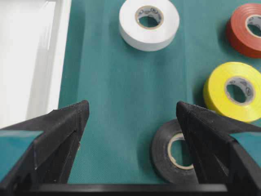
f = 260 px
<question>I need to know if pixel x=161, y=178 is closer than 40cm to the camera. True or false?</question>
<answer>true</answer>
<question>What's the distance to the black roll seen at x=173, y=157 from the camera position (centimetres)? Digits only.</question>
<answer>28.0</answer>
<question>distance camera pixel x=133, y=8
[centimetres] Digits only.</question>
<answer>32.6</answer>
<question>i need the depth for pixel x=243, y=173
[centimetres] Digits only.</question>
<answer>8.5</answer>
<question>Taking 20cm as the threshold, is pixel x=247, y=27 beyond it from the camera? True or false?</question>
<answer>true</answer>
